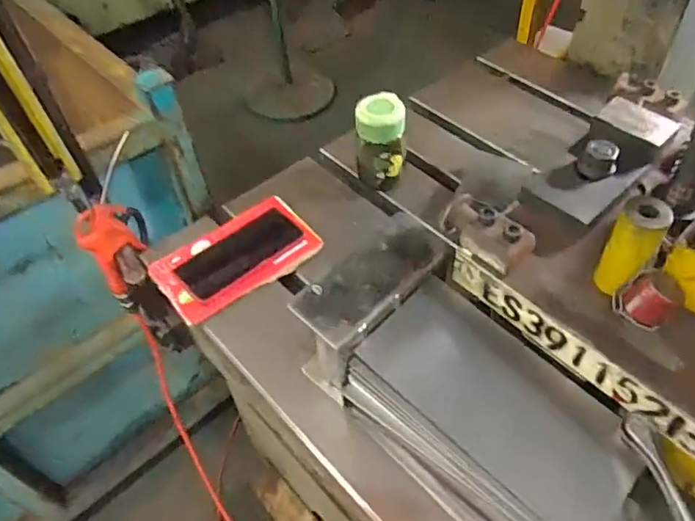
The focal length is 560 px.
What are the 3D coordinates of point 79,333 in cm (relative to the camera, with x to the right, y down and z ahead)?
(-52.5, 14.4, 114.4)

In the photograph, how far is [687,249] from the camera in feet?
1.567

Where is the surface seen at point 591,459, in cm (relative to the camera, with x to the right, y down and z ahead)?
(22.4, 18.3, 49.5)

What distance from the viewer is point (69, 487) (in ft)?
4.611

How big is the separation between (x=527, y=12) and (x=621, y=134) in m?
0.685

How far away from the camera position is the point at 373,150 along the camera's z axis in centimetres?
79.1

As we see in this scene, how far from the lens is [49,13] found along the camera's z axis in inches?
43.69

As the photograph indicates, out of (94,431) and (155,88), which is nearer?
(155,88)

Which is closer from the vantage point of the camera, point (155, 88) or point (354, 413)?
point (354, 413)

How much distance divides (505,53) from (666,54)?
0.287 m

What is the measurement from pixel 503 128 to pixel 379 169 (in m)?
0.304

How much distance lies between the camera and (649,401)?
46.7 centimetres

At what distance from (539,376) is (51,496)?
131.0cm

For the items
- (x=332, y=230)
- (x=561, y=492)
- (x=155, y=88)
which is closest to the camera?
(x=561, y=492)

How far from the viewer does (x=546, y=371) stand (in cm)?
51.5

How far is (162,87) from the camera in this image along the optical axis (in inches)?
36.83

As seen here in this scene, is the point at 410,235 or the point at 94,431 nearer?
the point at 410,235

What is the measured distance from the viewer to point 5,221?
905 millimetres

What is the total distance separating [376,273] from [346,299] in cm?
4.1

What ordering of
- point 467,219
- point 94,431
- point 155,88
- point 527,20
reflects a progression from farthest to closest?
1. point 94,431
2. point 527,20
3. point 155,88
4. point 467,219

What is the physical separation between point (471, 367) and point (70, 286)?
82.5cm

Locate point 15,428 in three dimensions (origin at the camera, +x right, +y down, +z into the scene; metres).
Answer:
(-0.649, 0.329, 1.149)

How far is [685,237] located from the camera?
47.5 centimetres
